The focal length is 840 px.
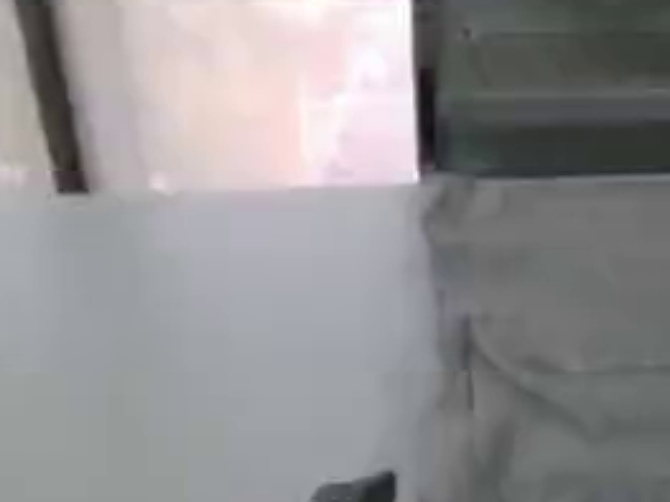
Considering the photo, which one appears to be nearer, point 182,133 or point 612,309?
point 612,309

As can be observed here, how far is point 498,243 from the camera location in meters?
0.417

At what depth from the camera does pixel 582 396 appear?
0.924 ft

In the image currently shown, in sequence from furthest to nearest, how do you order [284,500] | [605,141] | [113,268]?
[605,141] > [113,268] > [284,500]

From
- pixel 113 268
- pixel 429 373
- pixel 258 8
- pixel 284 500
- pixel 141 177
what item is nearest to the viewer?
pixel 284 500

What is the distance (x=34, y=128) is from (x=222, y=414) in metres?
1.588

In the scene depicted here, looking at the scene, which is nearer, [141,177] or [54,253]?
[54,253]

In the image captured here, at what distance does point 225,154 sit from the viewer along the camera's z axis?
1727 mm

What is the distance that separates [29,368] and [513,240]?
221 millimetres

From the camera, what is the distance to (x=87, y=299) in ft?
1.308

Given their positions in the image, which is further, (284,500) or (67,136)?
(67,136)

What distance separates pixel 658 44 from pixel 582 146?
0.211 m

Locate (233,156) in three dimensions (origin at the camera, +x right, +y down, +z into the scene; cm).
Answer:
(-18.7, -18.2, 172.6)

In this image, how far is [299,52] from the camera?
1628 mm

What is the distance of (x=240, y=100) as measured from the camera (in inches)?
66.22

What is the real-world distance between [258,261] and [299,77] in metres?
1.265

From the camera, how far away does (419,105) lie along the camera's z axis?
0.946 meters

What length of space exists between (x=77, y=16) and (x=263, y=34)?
33.7 cm

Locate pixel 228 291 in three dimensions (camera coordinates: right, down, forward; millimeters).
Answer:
(-45, 18, 394)

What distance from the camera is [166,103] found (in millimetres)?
1711

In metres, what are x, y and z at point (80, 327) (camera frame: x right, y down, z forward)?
(-0.101, 0.032, 0.372)

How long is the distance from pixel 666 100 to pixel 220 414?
2.835 feet

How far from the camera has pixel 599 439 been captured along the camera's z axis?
0.257 m
